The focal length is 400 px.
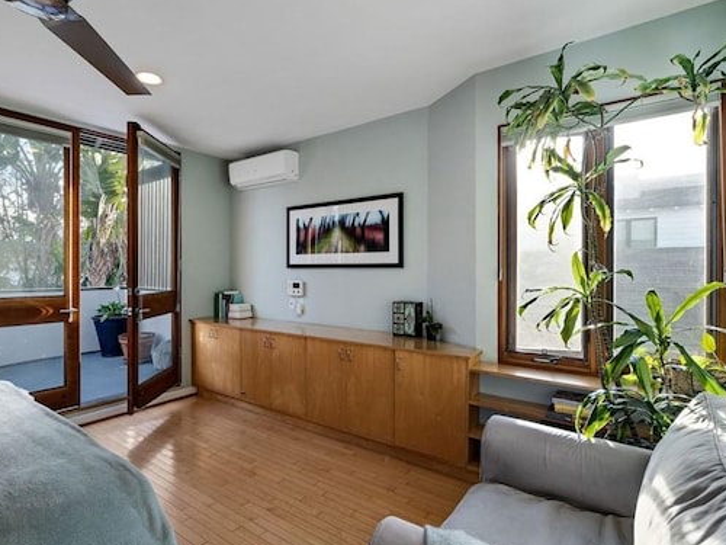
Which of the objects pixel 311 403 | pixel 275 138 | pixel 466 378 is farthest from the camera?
pixel 275 138

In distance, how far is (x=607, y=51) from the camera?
7.42 ft

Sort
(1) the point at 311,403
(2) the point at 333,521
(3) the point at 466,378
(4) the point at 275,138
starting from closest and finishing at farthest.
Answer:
(2) the point at 333,521 < (3) the point at 466,378 < (1) the point at 311,403 < (4) the point at 275,138

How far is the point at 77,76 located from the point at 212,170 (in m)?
1.83

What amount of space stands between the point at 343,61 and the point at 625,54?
1.52m

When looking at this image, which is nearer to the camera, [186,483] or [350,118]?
[186,483]

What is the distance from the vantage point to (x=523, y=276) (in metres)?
2.58

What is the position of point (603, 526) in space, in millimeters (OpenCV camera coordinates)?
(792, 845, 1353)

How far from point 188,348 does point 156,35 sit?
296 centimetres

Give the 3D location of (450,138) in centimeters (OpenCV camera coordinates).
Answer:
(61, -94, 286)

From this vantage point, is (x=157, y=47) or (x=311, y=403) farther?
(x=311, y=403)

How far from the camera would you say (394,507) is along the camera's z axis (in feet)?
7.19

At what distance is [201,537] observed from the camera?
1.87 metres

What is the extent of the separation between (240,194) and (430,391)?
3.03 metres

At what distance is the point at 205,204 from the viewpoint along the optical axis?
4198 millimetres

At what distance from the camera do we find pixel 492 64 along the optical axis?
99.3 inches

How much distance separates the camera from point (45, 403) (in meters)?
3.00

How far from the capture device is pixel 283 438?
307 centimetres

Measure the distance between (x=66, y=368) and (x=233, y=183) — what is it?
90.8 inches

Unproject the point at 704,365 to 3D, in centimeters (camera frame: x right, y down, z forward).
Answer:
(148, 41, 183)

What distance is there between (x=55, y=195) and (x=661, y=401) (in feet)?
13.6

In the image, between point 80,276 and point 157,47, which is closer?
point 157,47

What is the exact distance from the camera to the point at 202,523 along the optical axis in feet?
6.48
